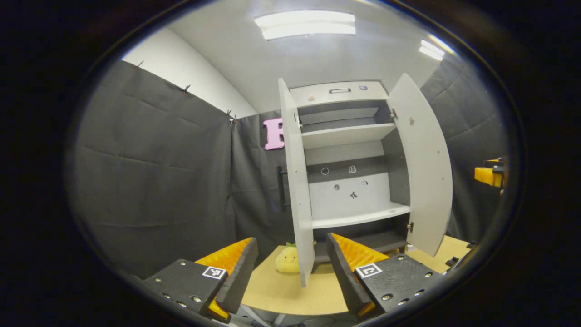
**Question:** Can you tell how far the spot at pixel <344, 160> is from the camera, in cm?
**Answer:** Estimated at 71.9 cm.

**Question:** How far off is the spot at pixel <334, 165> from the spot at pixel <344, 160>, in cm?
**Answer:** Around 6.1 cm.

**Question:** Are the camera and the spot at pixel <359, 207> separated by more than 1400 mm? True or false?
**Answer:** False

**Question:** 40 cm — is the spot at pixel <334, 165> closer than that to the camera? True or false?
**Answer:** False

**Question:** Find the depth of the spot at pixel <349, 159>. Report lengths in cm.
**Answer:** Close to 71.2 cm.

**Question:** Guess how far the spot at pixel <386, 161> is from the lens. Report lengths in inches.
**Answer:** That's 25.5 in.

